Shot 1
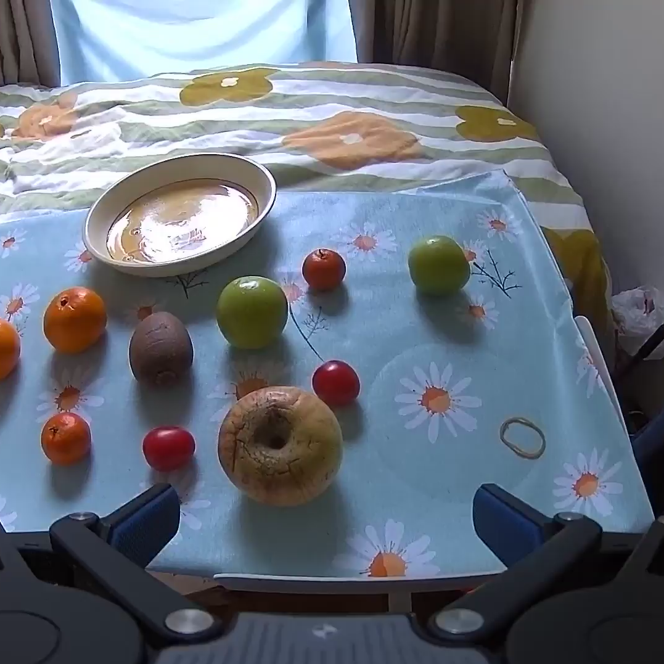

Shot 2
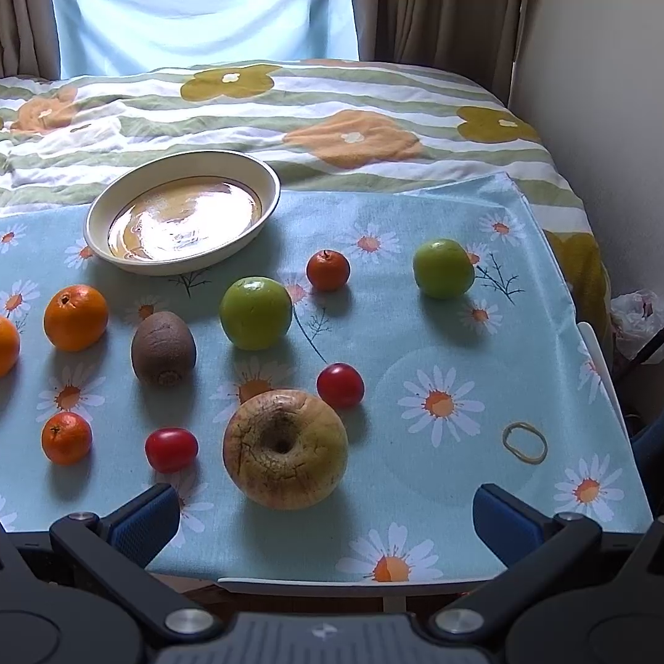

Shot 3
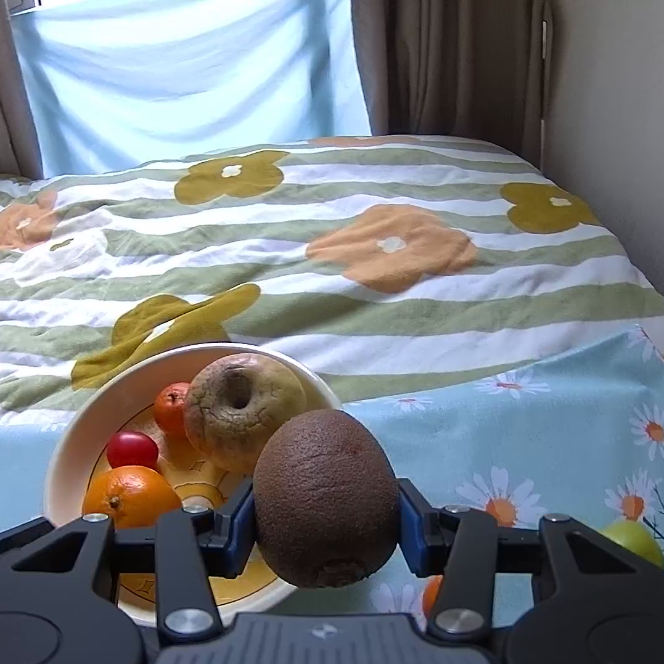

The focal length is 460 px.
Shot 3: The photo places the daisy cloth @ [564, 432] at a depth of 11.5 inches.
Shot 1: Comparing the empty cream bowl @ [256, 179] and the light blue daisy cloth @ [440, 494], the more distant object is the empty cream bowl.
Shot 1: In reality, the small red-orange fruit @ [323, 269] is 1.5 inches wide.
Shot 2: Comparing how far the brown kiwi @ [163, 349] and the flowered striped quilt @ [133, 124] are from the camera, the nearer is the brown kiwi.
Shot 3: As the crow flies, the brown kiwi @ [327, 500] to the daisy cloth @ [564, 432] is 9.7 inches.
